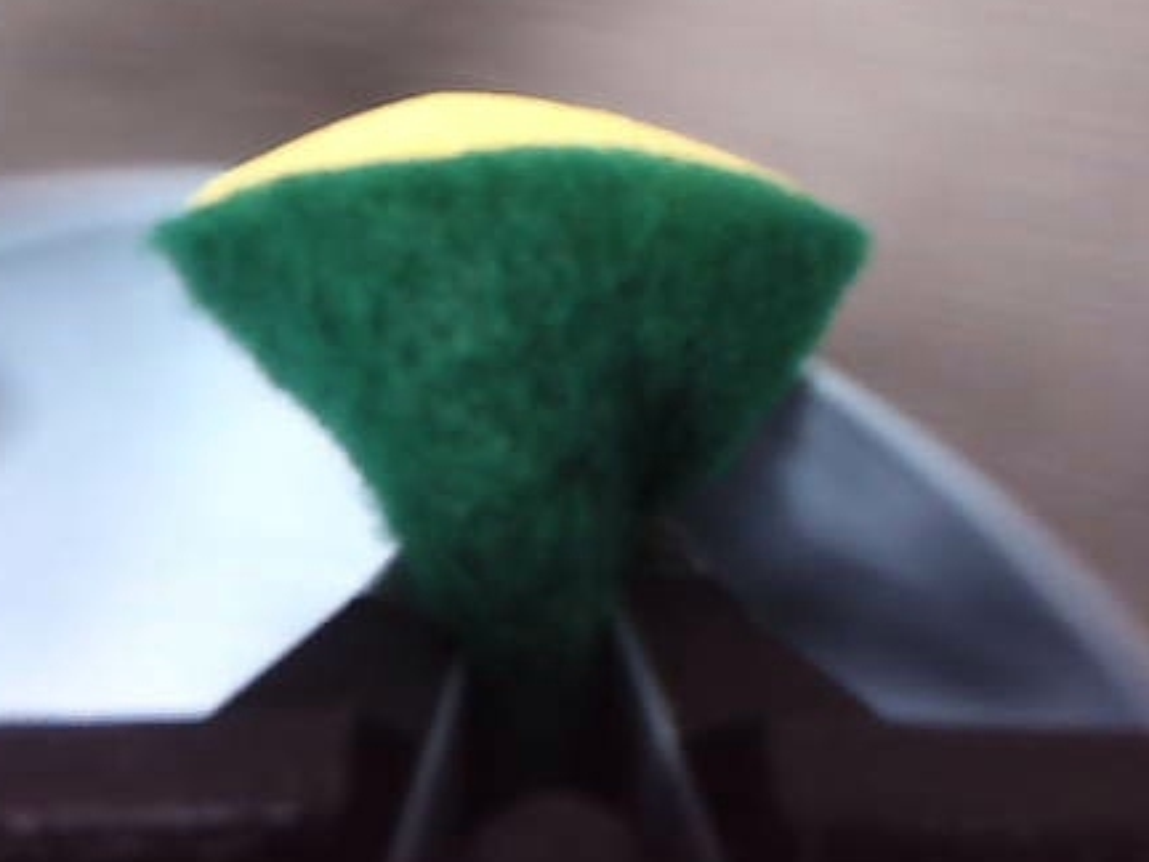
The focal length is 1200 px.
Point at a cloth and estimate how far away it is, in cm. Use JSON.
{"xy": [517, 344], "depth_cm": 9.0}
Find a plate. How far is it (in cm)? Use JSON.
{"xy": [11, 448], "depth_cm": 21.0}
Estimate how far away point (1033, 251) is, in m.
0.258
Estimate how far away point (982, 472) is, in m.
0.240
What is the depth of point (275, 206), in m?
0.095
